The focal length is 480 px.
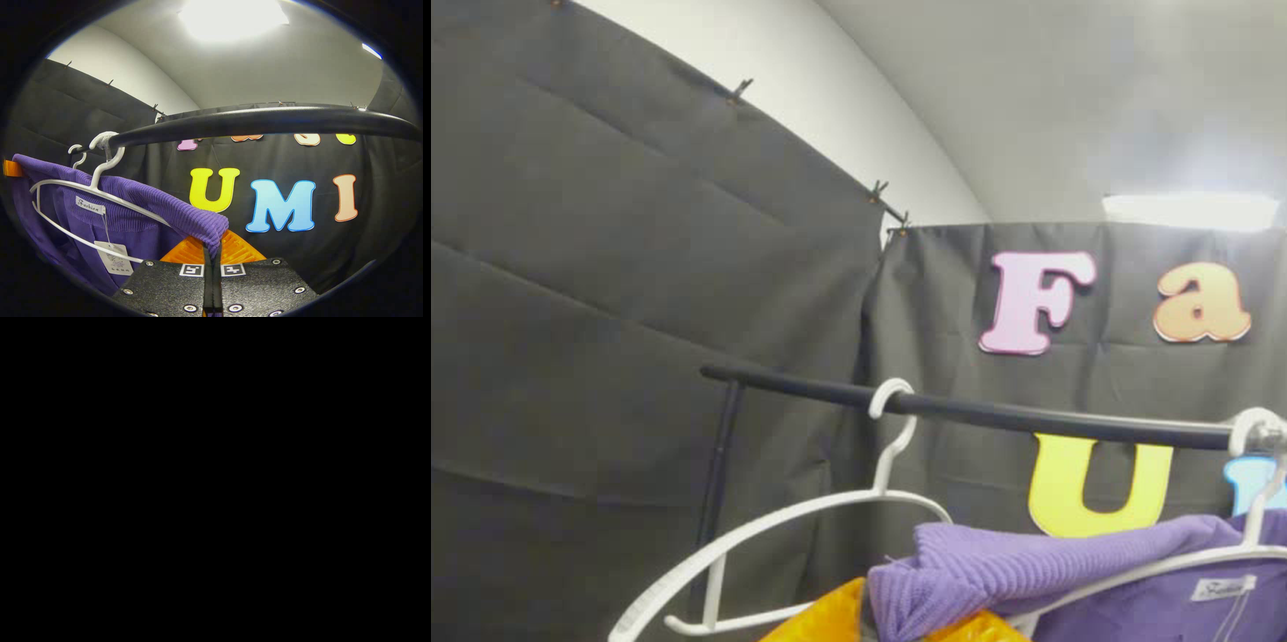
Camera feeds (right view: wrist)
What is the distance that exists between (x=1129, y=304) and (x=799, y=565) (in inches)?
43.64

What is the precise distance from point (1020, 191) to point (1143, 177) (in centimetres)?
84.7

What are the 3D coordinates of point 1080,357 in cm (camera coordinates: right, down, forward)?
(53.1, 9.3, 102.1)

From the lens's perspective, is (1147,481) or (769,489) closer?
(1147,481)

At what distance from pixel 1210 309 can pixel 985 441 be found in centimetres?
65.9

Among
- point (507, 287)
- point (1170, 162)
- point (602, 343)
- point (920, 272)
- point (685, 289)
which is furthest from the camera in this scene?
point (1170, 162)

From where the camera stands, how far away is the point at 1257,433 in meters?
0.197

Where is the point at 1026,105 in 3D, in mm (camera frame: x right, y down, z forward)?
(873, -1311, 2115)

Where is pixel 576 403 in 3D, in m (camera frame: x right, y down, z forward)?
(-0.535, 0.169, 0.747)

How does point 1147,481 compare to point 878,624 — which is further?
point 1147,481

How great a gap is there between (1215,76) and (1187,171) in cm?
79.2

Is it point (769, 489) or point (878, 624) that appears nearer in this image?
point (878, 624)

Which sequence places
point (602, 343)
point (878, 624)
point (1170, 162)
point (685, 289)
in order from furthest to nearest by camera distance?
point (1170, 162) → point (685, 289) → point (602, 343) → point (878, 624)

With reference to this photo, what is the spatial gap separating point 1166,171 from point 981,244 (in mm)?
1710

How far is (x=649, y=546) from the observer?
0.795 meters

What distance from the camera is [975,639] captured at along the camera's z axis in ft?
0.295

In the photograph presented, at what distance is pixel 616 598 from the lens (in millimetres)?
703

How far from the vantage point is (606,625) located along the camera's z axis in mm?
667

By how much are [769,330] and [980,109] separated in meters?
1.966

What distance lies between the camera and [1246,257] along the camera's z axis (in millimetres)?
851

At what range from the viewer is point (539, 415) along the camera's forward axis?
0.682m

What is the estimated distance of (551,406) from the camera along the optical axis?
2.314 ft

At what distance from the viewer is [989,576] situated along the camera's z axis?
0.111 metres
